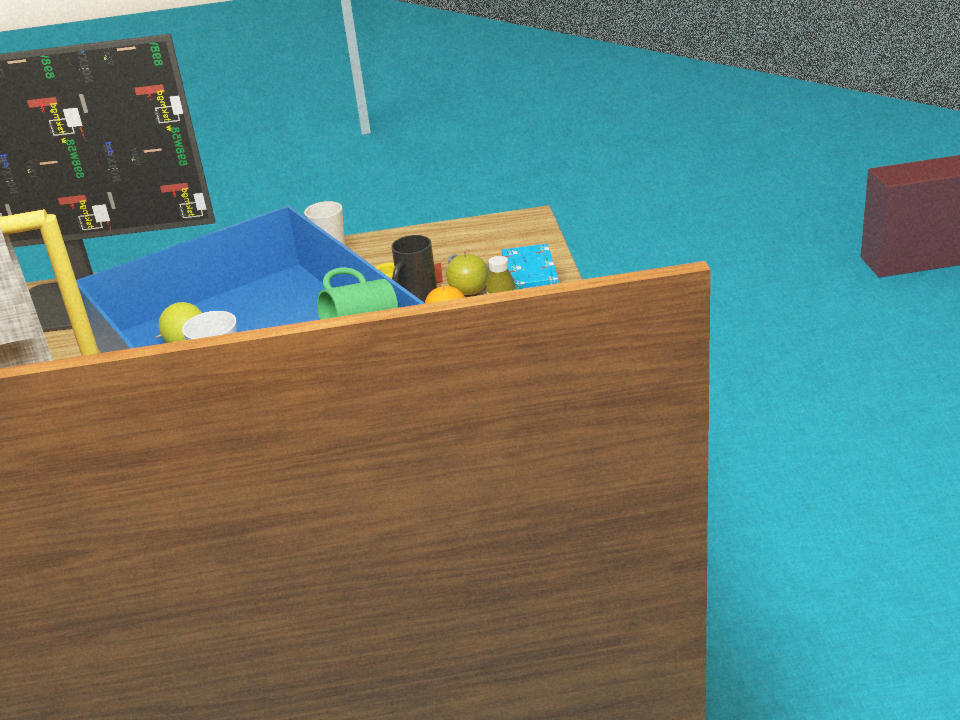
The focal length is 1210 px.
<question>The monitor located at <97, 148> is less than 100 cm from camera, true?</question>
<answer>No</answer>
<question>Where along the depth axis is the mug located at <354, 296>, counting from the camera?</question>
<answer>~180 cm</answer>
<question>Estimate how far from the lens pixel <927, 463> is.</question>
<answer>~255 cm</answer>
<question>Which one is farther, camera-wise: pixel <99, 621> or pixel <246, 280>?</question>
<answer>Pixel <246, 280></answer>
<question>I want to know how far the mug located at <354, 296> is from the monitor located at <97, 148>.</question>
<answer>~56 cm</answer>
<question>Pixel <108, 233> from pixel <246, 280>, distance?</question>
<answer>~25 cm</answer>
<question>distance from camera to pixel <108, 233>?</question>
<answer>~210 cm</answer>
